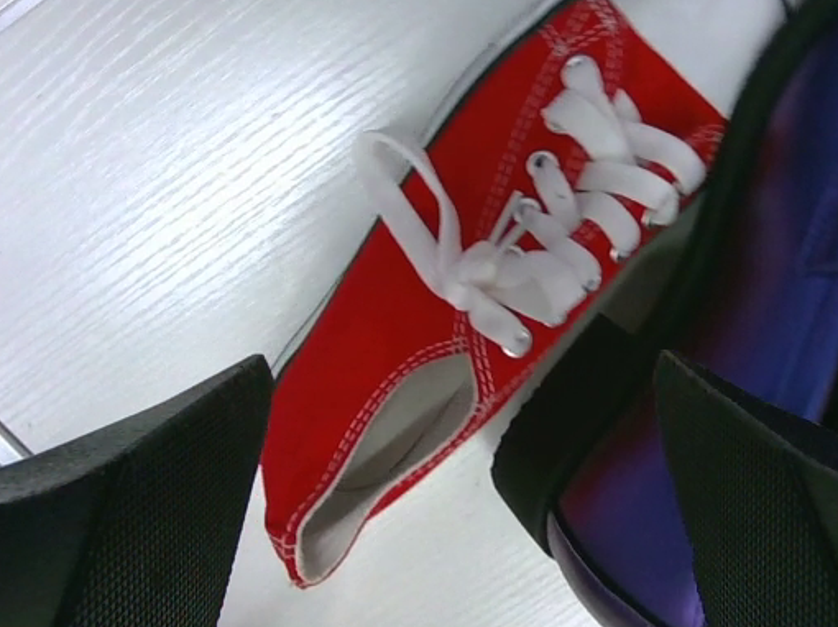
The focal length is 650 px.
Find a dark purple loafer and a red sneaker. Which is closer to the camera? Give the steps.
Dark purple loafer: at (825, 288), depth ≈ 17.0 cm
Red sneaker: at (577, 143), depth ≈ 20.6 cm
Comparison: 17.0 < 20.6
Closer to the camera: dark purple loafer
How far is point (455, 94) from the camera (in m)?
0.219
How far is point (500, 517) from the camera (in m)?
0.283
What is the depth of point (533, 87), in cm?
20.8
